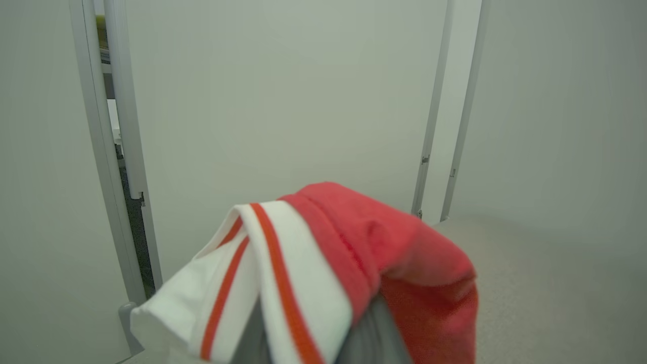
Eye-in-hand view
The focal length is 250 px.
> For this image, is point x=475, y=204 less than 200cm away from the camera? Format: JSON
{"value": true}
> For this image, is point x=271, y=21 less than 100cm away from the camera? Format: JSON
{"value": true}
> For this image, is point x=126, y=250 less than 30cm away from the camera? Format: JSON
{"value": false}
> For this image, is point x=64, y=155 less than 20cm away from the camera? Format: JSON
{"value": false}
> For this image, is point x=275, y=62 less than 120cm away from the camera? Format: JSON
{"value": true}
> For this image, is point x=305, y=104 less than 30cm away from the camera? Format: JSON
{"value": false}
